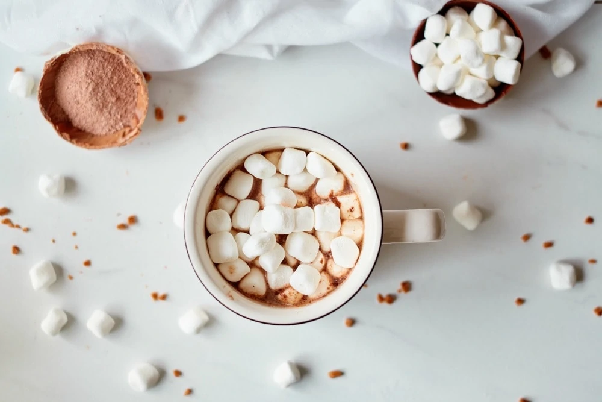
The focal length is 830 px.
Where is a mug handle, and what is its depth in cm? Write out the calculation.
Pixel: (413, 226)
Opposite edges: (383, 227), (445, 224)
Apparent size = √((445 − 383)² + (227 − 224)²) = 62 px
True size ≈ 2.9 cm
Distance from the camera = focal length × true size / apparent size = 830 × 2.9 / 62 = 38.8 cm
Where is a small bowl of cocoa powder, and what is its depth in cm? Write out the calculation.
Pixel: (94, 96)
Opposite edges: (44, 65), (141, 125)
Apparent size = √((141 − 44)² + (125 − 65)²) = 114 px
True size ≈ 6.0 cm
Distance from the camera = focal length × true size / apparent size = 830 × 6.0 / 114 = 43.7 cm
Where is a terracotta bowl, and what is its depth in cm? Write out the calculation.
Pixel: (68, 126)
Opposite edges: (40, 86), (144, 120)
Apparent size = √((144 − 40)² + (120 − 86)²) = 109 px
True size ≈ 5.8 cm
Distance from the camera = focal length × true size / apparent size = 830 × 5.8 / 109 = 44.2 cm
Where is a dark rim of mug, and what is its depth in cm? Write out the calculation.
Pixel: (377, 252)
Opposite edges: (285, 324), (297, 127)
Apparent size = √((297 − 285)² + (324 − 127)²) = 197 px
True size ≈ 9.2 cm
Distance from the camera = focal length × true size / apparent size = 830 × 9.2 / 197 = 38.8 cm
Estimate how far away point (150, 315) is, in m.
0.455
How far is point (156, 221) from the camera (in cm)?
45.2
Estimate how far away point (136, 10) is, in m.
0.434
